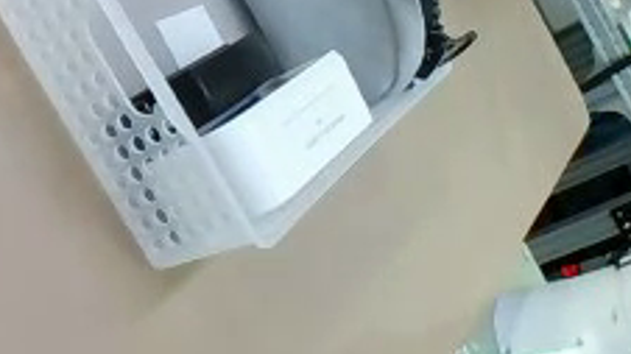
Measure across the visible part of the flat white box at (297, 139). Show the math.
True span ≈ 4.7 cm
Edge pixels: (266, 96), (321, 171)
Span in the image = √((321 − 266)² + (171 − 96)²) = 93 px
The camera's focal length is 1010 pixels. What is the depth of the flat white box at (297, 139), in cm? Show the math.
Distance from the camera = focal length × true span / span in the image = 1010 × 4.7 / 93 = 51.0 cm
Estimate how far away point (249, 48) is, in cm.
60.8
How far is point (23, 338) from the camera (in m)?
0.423
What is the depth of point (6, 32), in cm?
47.9
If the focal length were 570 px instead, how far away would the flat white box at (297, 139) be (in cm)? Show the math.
Distance from the camera = focal length × true span / span in the image = 570 × 4.7 / 93 = 28.8 cm
